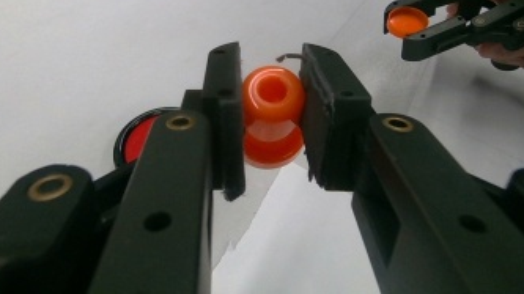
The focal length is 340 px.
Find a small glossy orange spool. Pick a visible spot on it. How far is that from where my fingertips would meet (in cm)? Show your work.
Where the fingertips would meet: pixel (262, 90), depth: about 10.8 cm
Small glossy orange spool: pixel (273, 93), depth: about 10.6 cm
Forward = object depth - fingertip depth = 10.6 - 10.8 = -0.2 cm
Right of the fingertips: about 0.3 cm
Down from the fingertips: about 0.1 cm
Straight-line distance = sqrt(forward^2 + right^2 + down^2) = sqrt((-0.2)^2 + 0.3^2 + 0.1^2) = 0.4 cm
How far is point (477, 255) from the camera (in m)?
0.05
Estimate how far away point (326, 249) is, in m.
0.20
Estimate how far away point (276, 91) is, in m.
0.11
